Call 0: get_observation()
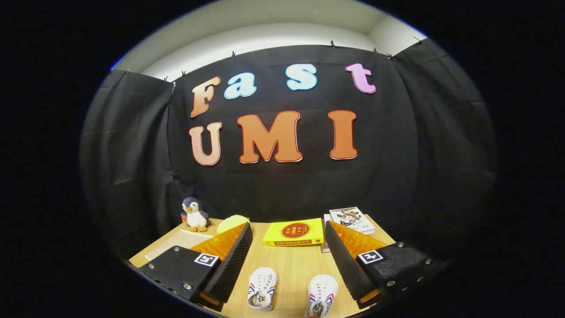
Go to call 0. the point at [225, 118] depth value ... 80 centimeters
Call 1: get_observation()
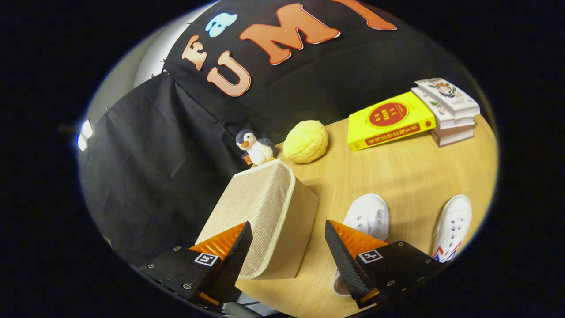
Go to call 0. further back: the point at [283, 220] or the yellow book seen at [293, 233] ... the point at [283, 220]
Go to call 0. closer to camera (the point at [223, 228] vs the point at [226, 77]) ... the point at [223, 228]
